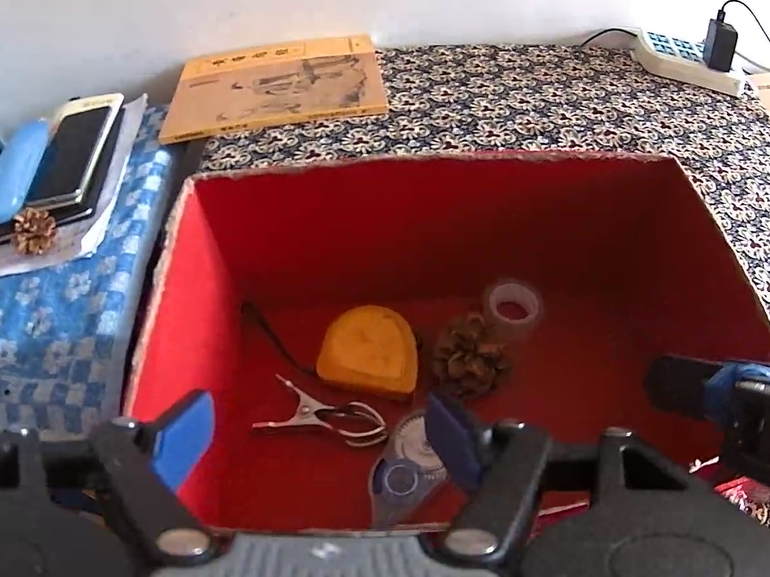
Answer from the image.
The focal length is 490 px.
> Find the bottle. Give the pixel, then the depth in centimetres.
I can't spot any bottle.
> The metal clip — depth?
28.9 cm
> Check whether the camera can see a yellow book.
yes
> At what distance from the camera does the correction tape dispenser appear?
26.3 cm
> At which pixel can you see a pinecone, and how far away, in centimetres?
column 468, row 355, 27.5 cm
